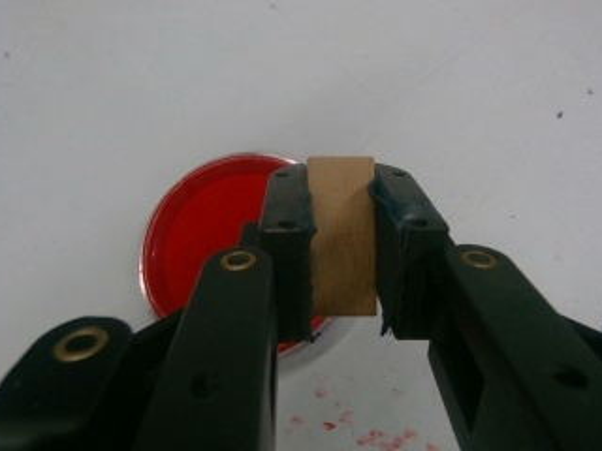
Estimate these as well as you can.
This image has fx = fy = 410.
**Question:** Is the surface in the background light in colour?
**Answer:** Yes, the background surface is light in colour.

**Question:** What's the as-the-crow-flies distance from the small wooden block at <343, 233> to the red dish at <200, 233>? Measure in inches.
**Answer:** It comes to 2.9 in.

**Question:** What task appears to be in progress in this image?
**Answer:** Picking up or moving a held item

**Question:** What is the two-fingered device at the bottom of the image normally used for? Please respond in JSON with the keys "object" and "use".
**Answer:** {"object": "gripper", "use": "grasping and moving objects"}

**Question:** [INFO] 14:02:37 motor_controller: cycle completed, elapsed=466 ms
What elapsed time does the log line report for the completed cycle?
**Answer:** 466 ms

